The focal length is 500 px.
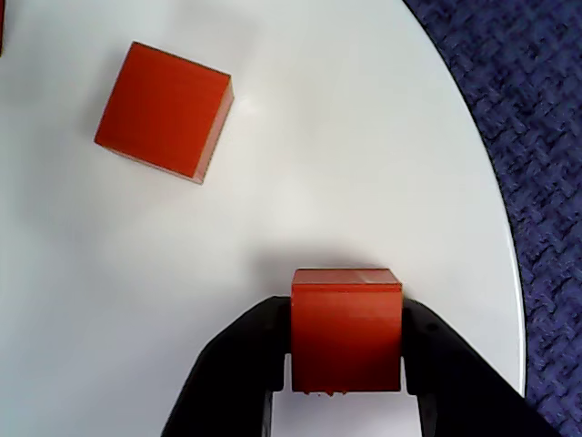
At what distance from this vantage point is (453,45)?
0.115 metres

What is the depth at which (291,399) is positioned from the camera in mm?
116

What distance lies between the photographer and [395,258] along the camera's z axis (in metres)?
0.113
